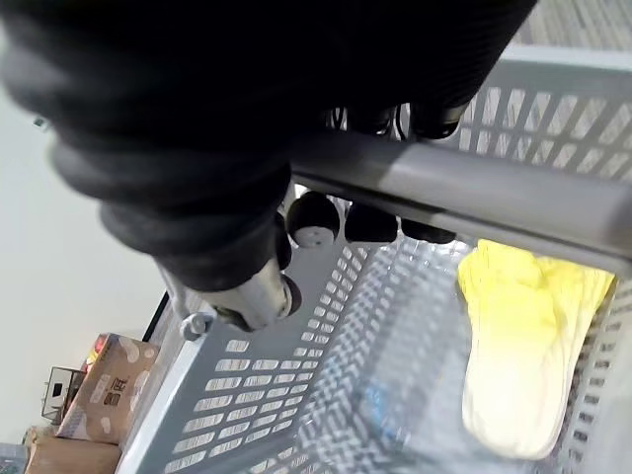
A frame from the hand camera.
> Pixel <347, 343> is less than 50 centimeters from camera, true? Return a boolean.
True
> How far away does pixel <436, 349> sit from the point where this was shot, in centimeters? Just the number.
29.9
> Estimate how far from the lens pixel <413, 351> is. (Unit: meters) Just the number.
0.309
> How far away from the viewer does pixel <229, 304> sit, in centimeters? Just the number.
8.5
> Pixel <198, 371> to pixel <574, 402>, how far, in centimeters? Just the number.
27.6
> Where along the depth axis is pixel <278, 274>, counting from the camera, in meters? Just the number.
0.093
